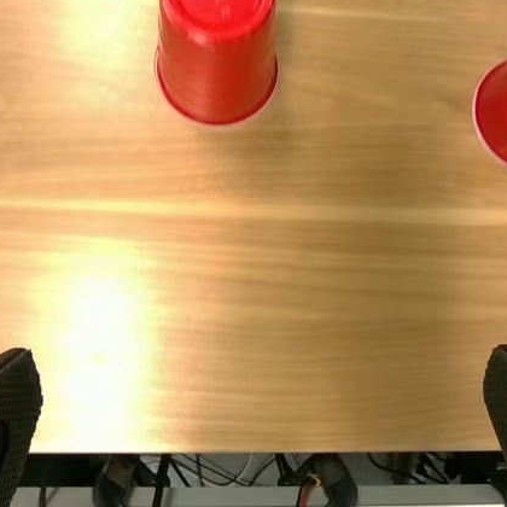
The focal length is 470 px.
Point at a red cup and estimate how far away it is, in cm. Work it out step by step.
Position in the image: (217, 66)
Edges: (159, 29), (273, 29)
Apparent span = 273 - 159 = 114 px
Physical span: about 6.6 cm
Depth = focal length * physical span / apparent span = 470 * 6.6 / 114 = 27.2 cm
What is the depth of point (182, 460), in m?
0.355
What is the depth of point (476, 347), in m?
0.370
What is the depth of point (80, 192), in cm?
35.0
